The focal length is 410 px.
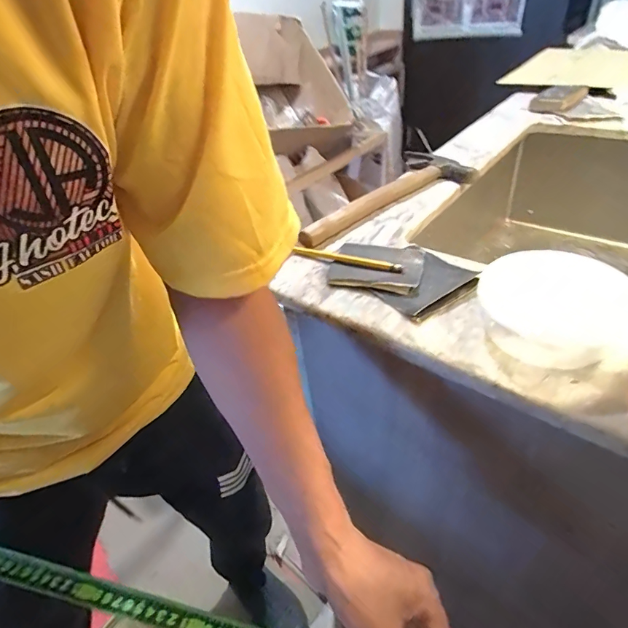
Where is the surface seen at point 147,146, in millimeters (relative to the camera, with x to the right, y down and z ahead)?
(-89, -89, 218)

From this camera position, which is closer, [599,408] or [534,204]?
[599,408]

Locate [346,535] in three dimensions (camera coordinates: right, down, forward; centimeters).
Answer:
(2.4, 16.3, 30.1)

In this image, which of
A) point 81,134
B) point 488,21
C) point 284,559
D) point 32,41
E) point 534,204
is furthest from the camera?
point 488,21

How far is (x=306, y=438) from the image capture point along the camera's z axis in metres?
0.317

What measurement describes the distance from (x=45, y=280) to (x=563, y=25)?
7.009ft

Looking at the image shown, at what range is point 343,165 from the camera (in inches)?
75.77

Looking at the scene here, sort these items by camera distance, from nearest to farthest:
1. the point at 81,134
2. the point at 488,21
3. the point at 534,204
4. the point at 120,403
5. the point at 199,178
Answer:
the point at 81,134 < the point at 199,178 < the point at 120,403 < the point at 534,204 < the point at 488,21

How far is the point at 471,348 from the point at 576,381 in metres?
0.077

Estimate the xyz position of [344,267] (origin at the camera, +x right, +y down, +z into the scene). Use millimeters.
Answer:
(33, -52, 449)

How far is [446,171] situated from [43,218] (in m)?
0.538

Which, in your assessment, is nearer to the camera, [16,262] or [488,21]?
[16,262]

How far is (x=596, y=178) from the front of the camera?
75.3cm

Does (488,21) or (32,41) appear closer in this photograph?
(32,41)

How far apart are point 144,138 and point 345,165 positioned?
1.823 meters

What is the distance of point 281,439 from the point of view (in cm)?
31.6

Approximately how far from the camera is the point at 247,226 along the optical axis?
0.859 feet

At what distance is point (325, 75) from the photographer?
1573 mm

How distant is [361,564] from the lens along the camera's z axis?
29.1 centimetres

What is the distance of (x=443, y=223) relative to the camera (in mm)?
961

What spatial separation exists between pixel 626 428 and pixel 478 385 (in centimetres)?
9.6

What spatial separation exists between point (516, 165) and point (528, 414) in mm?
665

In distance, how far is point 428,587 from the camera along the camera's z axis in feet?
1.014
